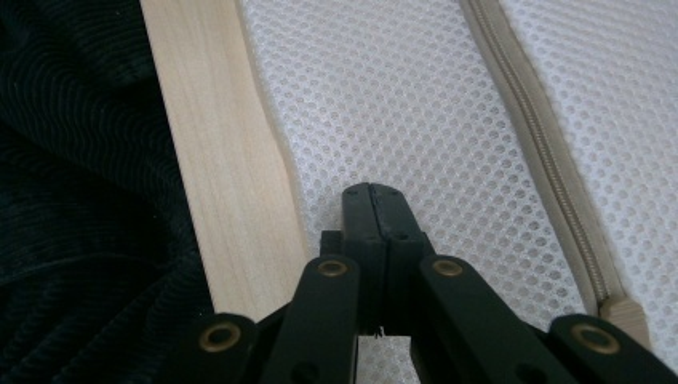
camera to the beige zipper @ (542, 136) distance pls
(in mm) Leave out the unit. 112
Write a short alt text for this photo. A closed black gripper points at white mesh fabric with a zipper, beside a strip of pale wood and dark ribbed cloth.
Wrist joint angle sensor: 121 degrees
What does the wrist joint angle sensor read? 121 degrees
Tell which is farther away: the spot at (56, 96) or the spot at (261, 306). spot at (56, 96)
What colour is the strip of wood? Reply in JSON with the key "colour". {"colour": "light beige"}
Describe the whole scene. A black gripper with its jaws closed reaches in from the bottom of the view, over white mesh fabric with a beige zipper running along it. To the left are a strip of light wood and some dark, ribbed cloth.
